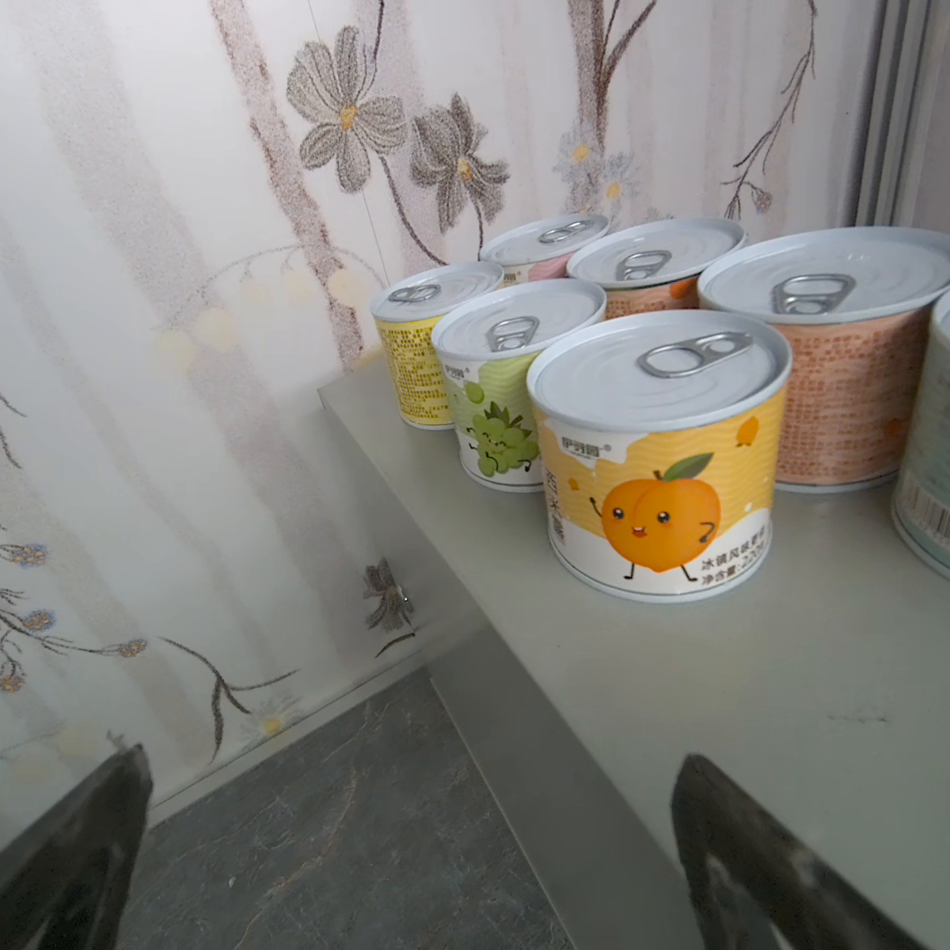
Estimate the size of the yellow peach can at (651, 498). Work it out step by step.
Physical size ~ 9.5 cm
Edge pixels: (646, 600), (662, 311)
Apparent size = sqrt((662 - 646)**2 + (600 - 311)**2) = 289 px
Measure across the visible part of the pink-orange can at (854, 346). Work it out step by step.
Physical size ~ 9.2 cm
Edge pixels: (826, 230), (887, 480)
Apparent size = sqrt((887 - 826)**2 + (480 - 230)**2) = 257 px
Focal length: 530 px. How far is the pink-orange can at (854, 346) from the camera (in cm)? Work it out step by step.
Depth = focal length * physical size / apparent size = 530 * 9.2 / 257 = 19.0 cm
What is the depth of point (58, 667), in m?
0.497
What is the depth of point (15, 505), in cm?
43.2
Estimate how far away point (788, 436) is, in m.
0.183
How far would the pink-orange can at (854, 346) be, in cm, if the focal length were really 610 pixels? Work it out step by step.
Depth = focal length * physical size / apparent size = 610 * 9.2 / 257 = 21.8 cm
